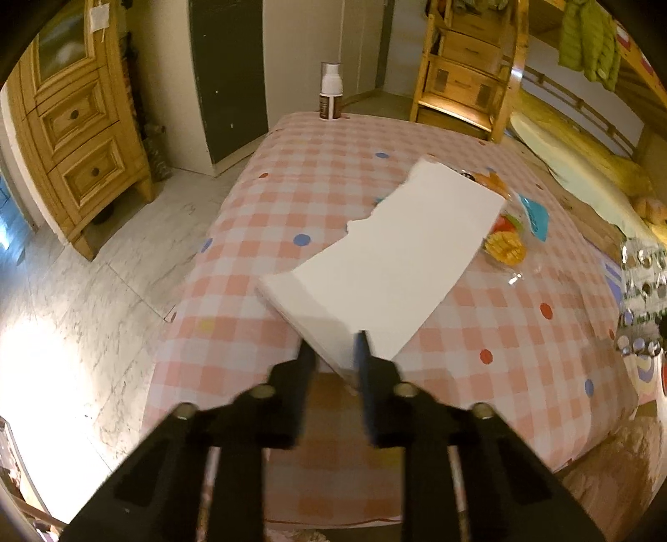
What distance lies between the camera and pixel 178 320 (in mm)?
143

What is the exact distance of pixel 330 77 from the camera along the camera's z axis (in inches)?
10.88

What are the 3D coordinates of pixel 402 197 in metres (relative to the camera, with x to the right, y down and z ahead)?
(0.058, -0.070, 0.200)

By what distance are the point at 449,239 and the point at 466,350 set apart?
0.089m

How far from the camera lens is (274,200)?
8.00 inches

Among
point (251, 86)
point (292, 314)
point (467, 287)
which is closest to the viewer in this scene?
point (292, 314)

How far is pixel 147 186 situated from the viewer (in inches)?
32.31

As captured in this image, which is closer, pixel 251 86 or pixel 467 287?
pixel 467 287

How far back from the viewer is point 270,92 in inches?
37.87

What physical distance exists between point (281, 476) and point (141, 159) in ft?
3.669

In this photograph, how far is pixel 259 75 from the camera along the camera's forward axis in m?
0.829

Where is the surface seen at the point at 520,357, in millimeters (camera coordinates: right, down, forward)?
(120, 49, 127)

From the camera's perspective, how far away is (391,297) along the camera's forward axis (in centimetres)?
15.1

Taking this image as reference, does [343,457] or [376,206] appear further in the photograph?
[376,206]

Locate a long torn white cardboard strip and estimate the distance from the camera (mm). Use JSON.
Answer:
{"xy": [392, 259], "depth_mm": 169}

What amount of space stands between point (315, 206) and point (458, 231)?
0.117 m

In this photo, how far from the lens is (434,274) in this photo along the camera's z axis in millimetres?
163

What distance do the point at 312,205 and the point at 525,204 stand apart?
0.196 m

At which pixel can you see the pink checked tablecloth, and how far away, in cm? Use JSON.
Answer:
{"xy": [292, 196], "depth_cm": 20.6}
